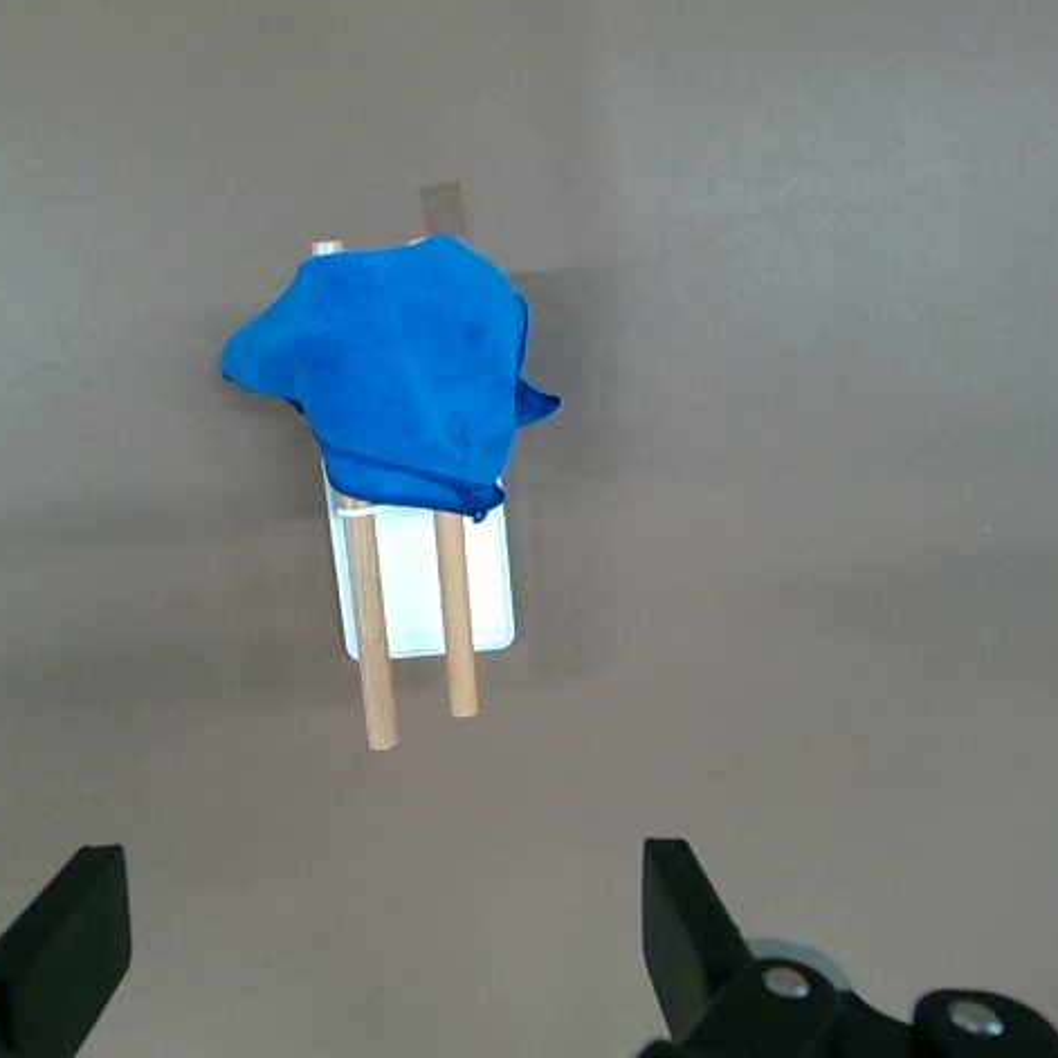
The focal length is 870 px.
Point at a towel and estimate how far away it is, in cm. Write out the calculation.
Pixel: (389, 344)
Edge pixels: (303, 264), (501, 466)
Apparent size = √((501 − 303)² + (466 − 264)²) = 283 px
Actual size ≈ 12.9 cm
Distance = focal length × actual size / apparent size = 870 × 12.9 / 283 = 39.7 cm
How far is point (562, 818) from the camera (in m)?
0.57
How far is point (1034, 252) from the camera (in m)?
0.50
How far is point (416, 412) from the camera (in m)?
0.39
